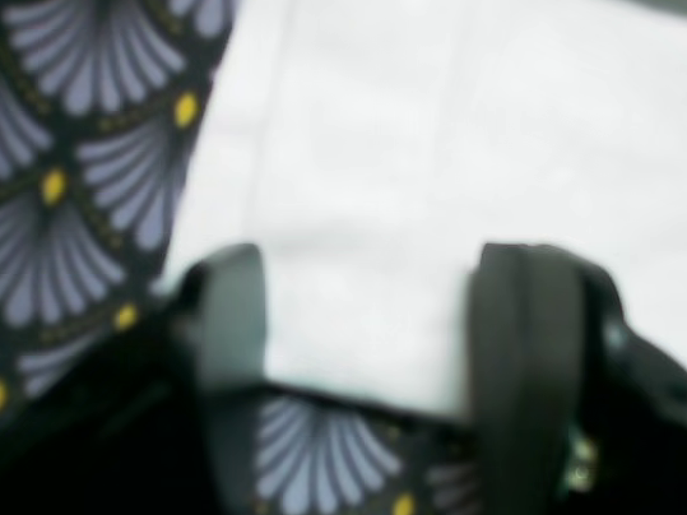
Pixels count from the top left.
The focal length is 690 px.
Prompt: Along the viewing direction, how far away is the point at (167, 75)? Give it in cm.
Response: Looks like 13.0 cm.

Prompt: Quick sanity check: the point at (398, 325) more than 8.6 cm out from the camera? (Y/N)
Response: Y

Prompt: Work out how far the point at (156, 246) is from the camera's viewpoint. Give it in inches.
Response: 5.1 in.

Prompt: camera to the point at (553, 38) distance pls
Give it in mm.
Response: Close to 124 mm.

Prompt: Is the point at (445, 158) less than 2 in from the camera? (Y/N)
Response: N

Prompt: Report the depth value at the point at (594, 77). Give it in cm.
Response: That's 12.4 cm.

